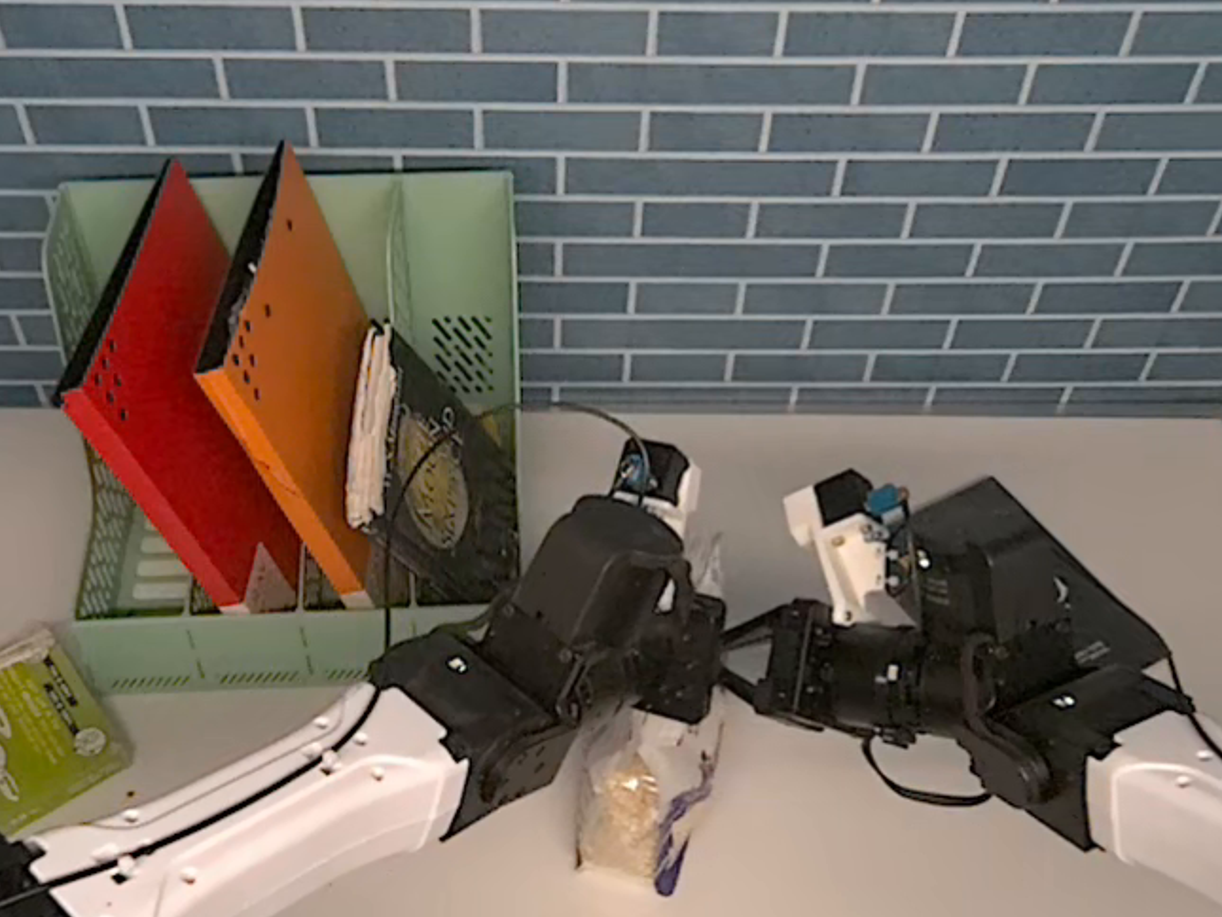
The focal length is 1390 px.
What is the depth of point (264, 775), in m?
0.54
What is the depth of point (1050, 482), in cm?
120.4
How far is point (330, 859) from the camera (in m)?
0.55
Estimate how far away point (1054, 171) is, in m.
1.07
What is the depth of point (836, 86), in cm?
101.9
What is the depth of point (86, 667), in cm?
102.3
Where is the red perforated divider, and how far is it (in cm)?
(129, 374), 86.5 cm
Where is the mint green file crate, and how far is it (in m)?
(427, 256), 1.056 m
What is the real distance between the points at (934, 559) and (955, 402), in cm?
62.5
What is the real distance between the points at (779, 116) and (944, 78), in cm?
12.0
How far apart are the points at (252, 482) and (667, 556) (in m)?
0.35
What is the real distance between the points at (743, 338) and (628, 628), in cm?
60.0
